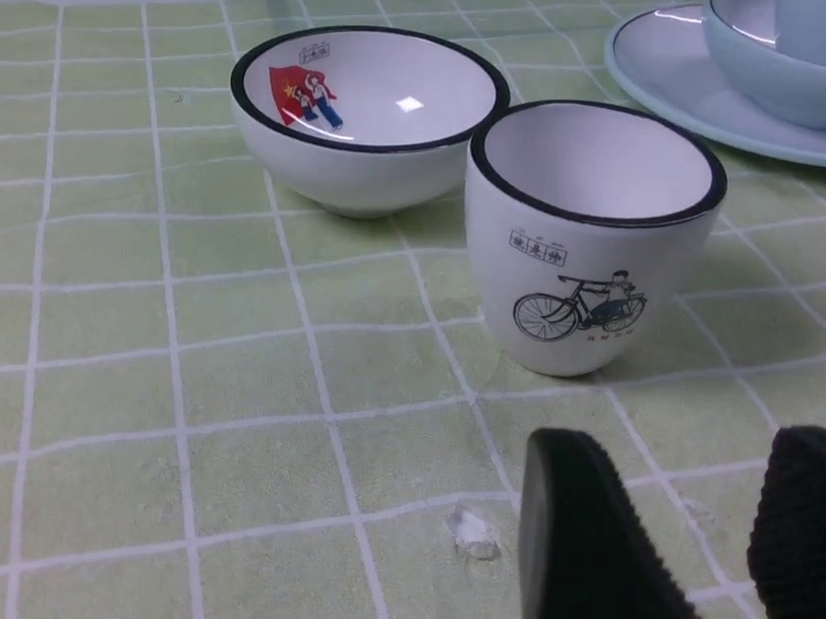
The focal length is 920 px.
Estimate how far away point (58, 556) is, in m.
0.255
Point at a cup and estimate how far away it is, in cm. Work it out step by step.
Location: (595, 183)
Edge pixels: (579, 374), (603, 104)
Apparent size = sqrt((603 - 579)^2 + (374 - 104)^2) = 271 px
Physical size ≈ 9.2 cm
Distance = focal length * physical size / apparent size = 920 * 9.2 / 271 = 31.2 cm
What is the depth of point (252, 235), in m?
0.377
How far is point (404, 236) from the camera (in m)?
0.377
